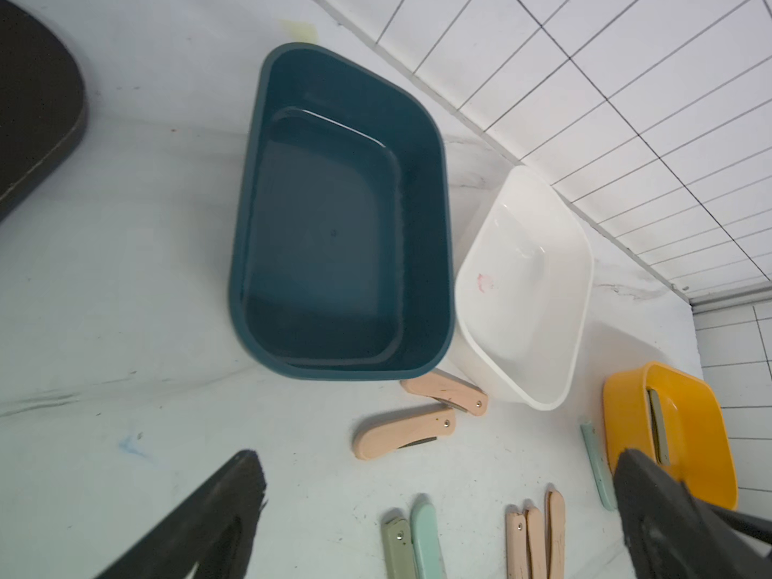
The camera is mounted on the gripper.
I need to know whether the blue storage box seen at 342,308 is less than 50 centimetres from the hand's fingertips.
Yes.
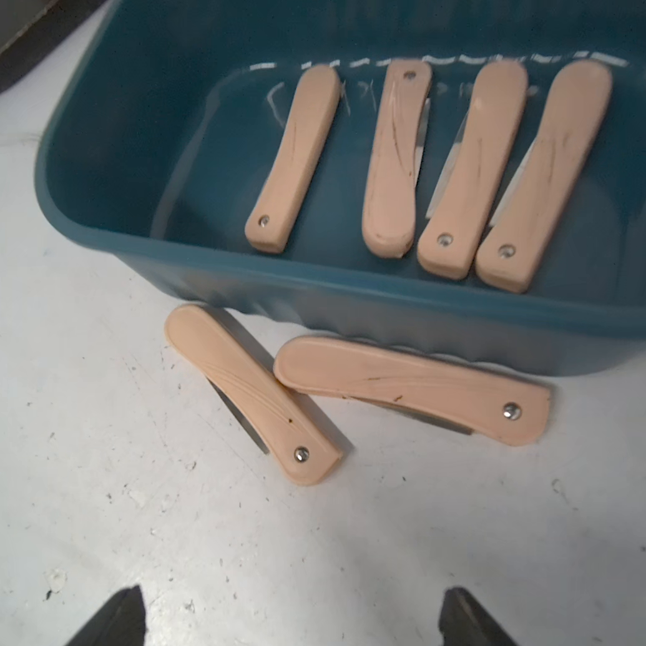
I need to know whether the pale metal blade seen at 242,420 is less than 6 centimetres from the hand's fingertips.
No.
